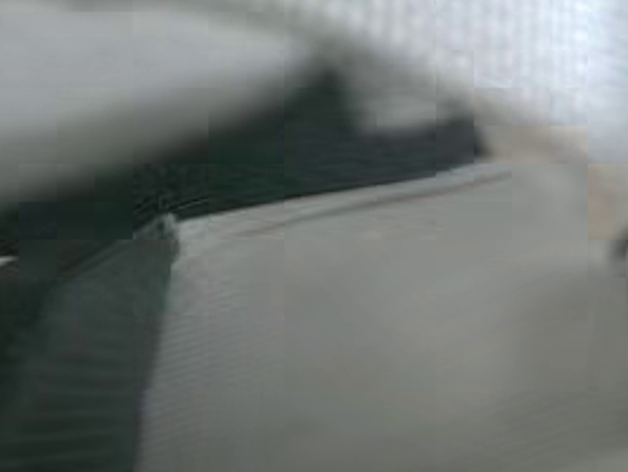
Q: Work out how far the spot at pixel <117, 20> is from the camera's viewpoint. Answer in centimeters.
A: Approx. 7.5 cm.
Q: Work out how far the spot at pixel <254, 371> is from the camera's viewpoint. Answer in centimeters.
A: Approx. 9.9 cm.
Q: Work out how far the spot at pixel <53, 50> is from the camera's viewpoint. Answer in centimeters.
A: Approx. 7.9 cm.
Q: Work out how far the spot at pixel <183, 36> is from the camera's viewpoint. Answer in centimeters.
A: Approx. 7.5 cm.
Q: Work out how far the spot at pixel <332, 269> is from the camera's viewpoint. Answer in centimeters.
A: Approx. 11.0 cm.
